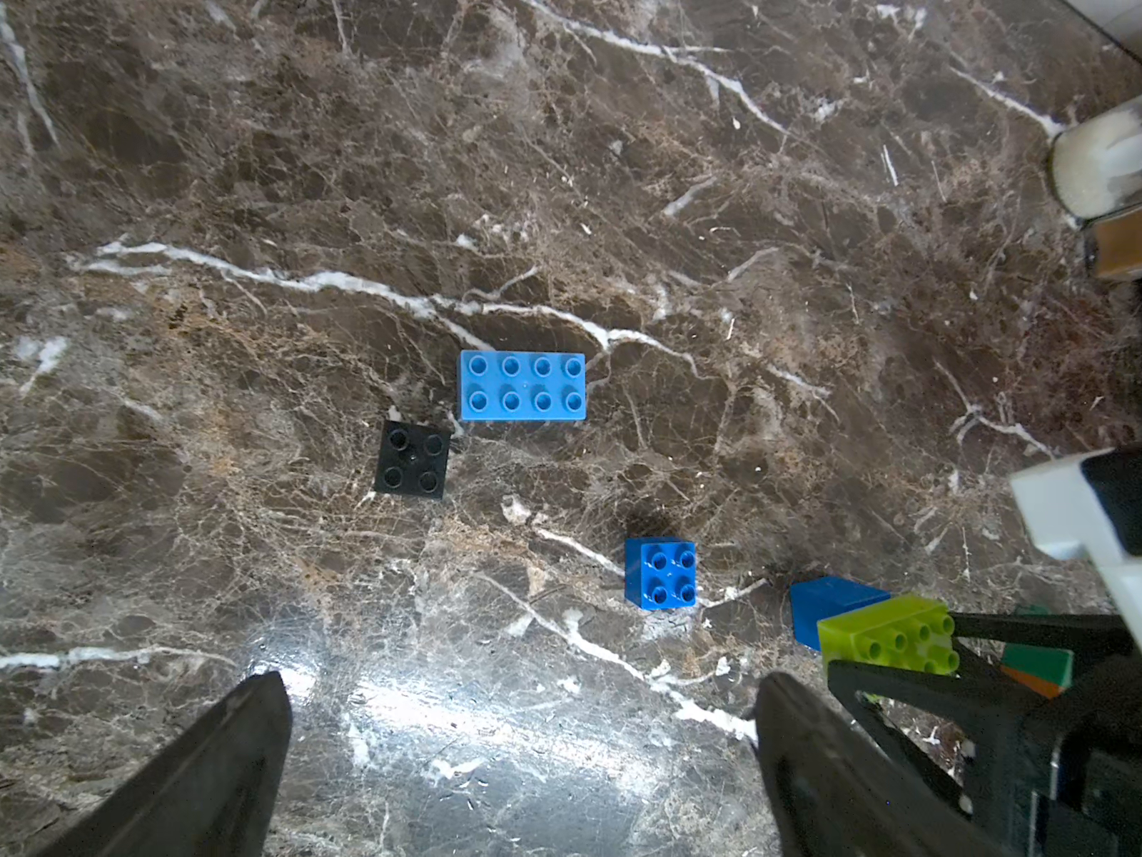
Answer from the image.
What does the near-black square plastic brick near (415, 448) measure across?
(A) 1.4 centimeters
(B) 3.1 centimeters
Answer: B
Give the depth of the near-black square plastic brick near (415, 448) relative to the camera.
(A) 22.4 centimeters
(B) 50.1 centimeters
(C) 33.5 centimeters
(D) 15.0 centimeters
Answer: A
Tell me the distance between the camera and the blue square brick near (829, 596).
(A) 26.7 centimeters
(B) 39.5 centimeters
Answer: A
